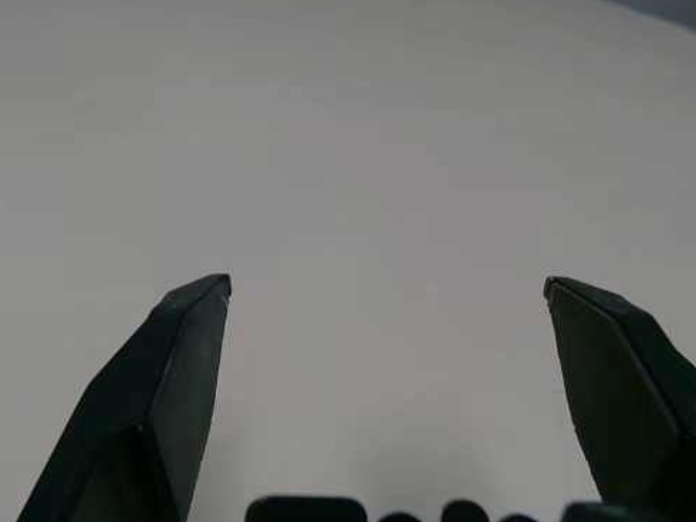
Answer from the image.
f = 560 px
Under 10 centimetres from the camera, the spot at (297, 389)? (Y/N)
N
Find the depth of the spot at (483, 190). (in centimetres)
I'd say 36.3 centimetres.
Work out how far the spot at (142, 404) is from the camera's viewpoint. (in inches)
I'd say 3.1 inches.
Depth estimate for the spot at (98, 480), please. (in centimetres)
7.1 centimetres from the camera.
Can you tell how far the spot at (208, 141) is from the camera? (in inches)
14.6 inches, roughly.
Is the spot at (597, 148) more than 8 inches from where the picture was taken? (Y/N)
Y
